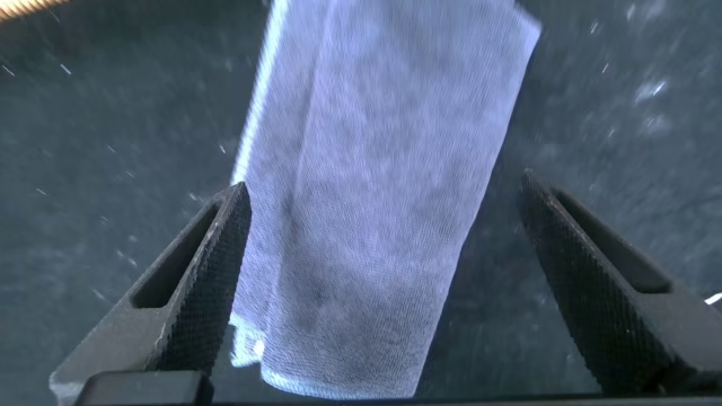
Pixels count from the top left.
**Question:** From the point at column 578, row 131, how far is the towel located at column 388, row 134?
[A] 14cm [B] 9cm [C] 21cm [D] 31cm
**Answer:** [B] 9cm

**Question:** Not the pixel distance, the real one: how far is the point at column 139, row 156 from the point at column 436, row 292?
[A] 14cm [B] 26cm [C] 48cm [D] 86cm
**Answer:** [A] 14cm

**Question:** Distance between the point at column 710, row 204 and the point at column 370, row 299 please
[A] 6cm [B] 17cm [C] 10cm [D] 30cm
**Answer:** [B] 17cm

